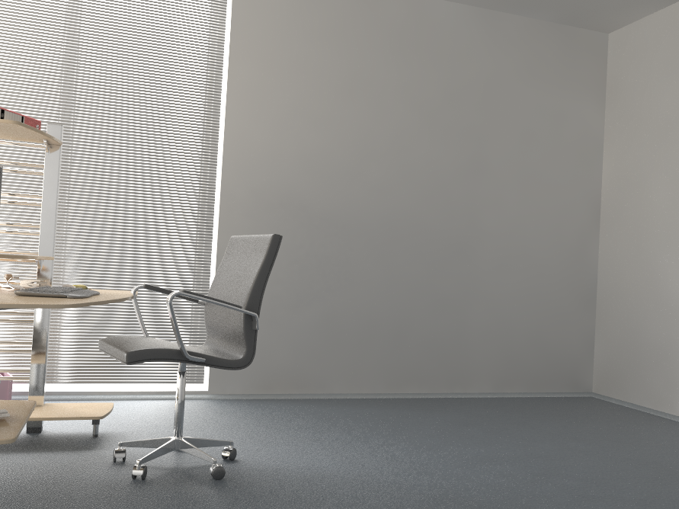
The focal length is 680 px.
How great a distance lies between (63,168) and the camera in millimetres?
4329

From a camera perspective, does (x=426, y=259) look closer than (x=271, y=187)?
No

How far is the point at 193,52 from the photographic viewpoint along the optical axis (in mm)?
4588

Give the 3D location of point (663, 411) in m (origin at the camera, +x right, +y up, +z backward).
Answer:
(2.30, -1.11, -4.76)

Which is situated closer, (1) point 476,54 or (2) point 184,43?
(2) point 184,43

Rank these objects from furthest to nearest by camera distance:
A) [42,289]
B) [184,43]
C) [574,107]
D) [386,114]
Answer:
[574,107] > [386,114] > [184,43] > [42,289]

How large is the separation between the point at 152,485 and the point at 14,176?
2.44 metres

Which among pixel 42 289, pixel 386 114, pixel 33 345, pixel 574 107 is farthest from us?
pixel 574 107

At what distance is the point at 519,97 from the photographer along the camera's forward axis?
17.4 feet

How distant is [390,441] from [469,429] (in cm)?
64

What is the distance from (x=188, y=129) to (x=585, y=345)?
139 inches

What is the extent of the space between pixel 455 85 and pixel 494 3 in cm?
68

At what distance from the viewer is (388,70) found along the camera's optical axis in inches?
195

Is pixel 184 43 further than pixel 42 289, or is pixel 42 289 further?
pixel 184 43

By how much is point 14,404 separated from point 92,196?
1.91 metres

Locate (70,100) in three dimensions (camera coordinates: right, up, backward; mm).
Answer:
(-1718, 981, -4348)

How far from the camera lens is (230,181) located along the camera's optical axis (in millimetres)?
4587

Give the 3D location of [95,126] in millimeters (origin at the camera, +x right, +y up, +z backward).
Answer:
(-1574, 825, -4392)

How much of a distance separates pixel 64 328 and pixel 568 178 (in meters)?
3.91

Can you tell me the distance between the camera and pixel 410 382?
4986mm

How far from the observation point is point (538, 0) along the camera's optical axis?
4990 mm

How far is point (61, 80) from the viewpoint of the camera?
433cm

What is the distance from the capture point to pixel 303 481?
113 inches
